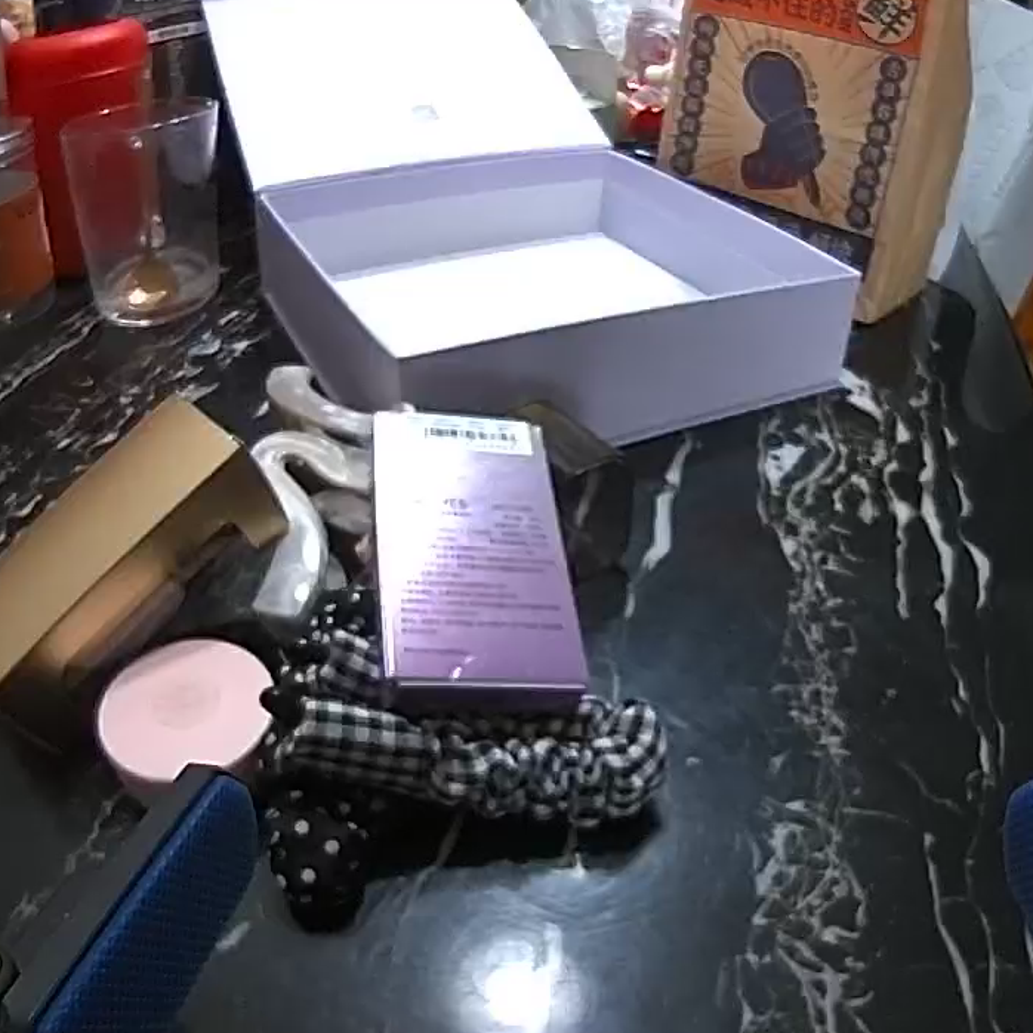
(1) To get to the round pink compact at <185, 715>, must the lilac gift box at <563, 338> move right or left in the picture?
Options: left | right
Solution: left
(2) To be horizontally centred in the wrist-camera photo, does the gold box at <89, 560> need to move right or left?
Options: left | right
Solution: right
(3) Using the lilac gift box at <563, 338> as the baseline, is the gold box at <89, 560> closer to the camera or farther from it?
Options: farther | closer
Solution: closer
(4) Answer farther or closer: relative to the camera, which way must the lilac gift box at <563, 338> move to reach the checked scrunchie at <503, 767>?
Options: closer | farther
Solution: closer
(5) If the checked scrunchie at <503, 767> stays put, which way does the gold box at <89, 560> go to reach it, right or left?
Options: right | left
Solution: right
